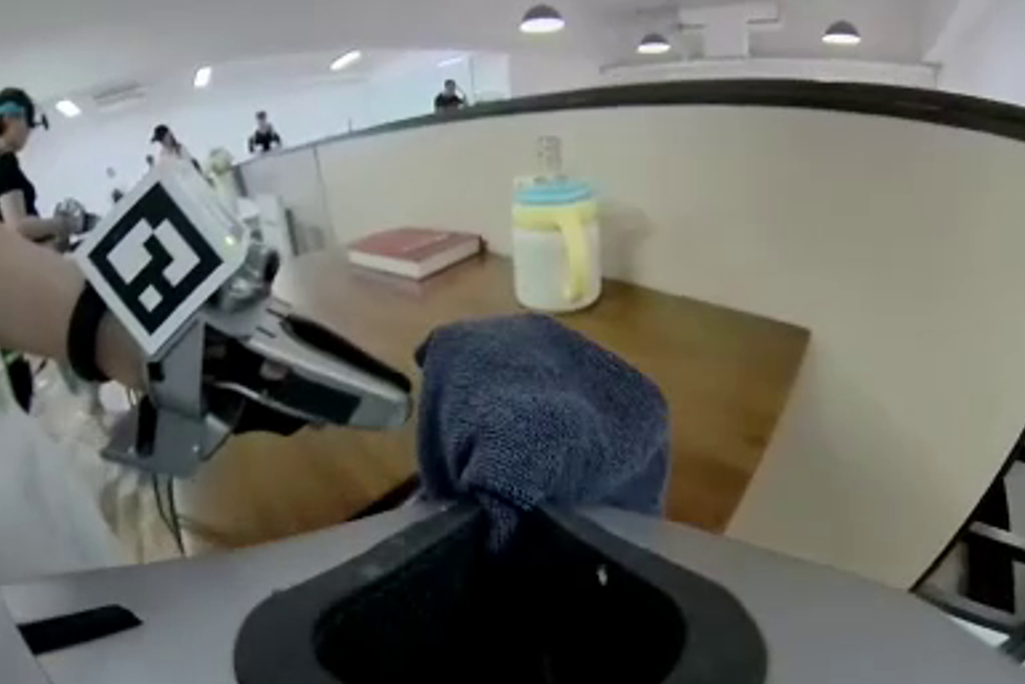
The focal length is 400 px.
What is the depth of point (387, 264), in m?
0.733
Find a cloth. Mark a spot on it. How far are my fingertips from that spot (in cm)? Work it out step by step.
Where the fingertips would meet: at (487, 495), depth ≈ 10.7 cm
Cloth: at (533, 416), depth ≈ 10.5 cm
Ahead = object depth − fingertip depth = 10.5 − 10.7 = -0.2 cm
Right of the fingertips ≈ 1.3 cm
Down from the fingertips ≈ -2.4 cm
Straight-line distance = √(ahead² + right² + down²) = √((-0.2)² + 1.3² + (-2.4)²) = 2.7 cm
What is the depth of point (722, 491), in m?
0.249
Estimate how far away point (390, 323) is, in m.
0.547
